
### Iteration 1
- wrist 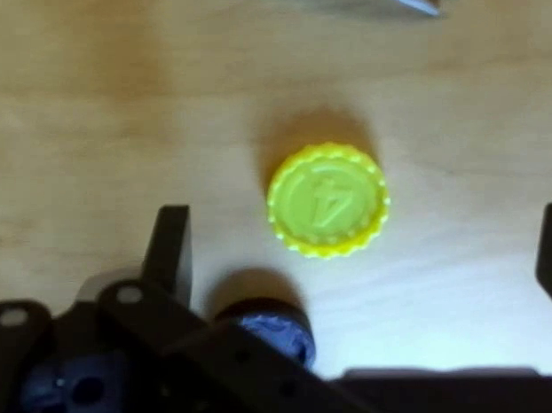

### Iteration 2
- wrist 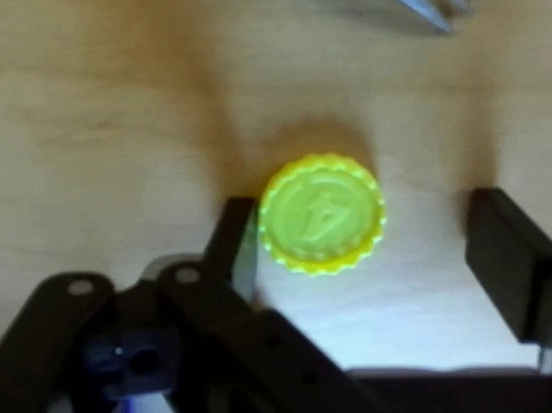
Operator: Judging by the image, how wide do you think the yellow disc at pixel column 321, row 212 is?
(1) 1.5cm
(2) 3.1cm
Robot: (2) 3.1cm
